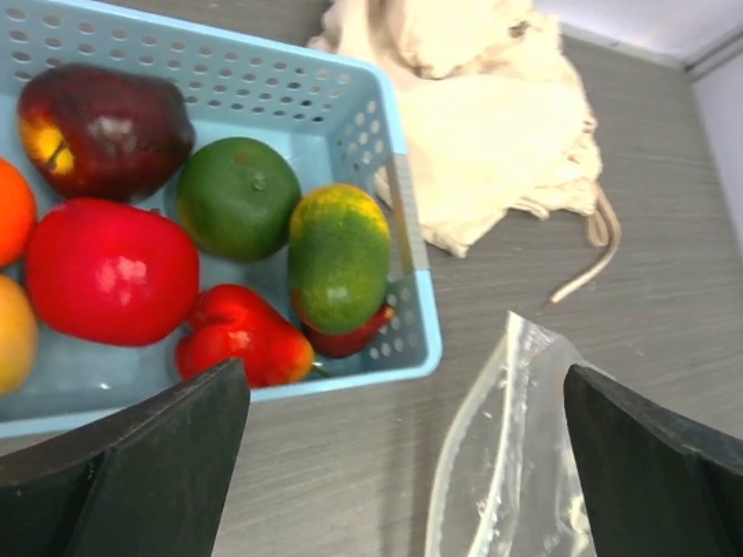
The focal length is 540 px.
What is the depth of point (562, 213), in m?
0.551
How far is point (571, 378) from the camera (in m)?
0.144
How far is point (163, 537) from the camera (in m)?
0.099
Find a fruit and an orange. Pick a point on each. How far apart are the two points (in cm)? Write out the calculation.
Fruit: pixel (112, 268), depth ~ 25.4 cm
Orange: pixel (4, 205), depth ~ 24.8 cm
Offset in the image plane ~ 5.6 cm
Depth offset = 25.4 - 24.8 = 0.6 cm
Total distance = sqrt(offset in the image plane**2 + depth offset**2) = sqrt(5.6**2 + 0.6**2) = 5.6 cm
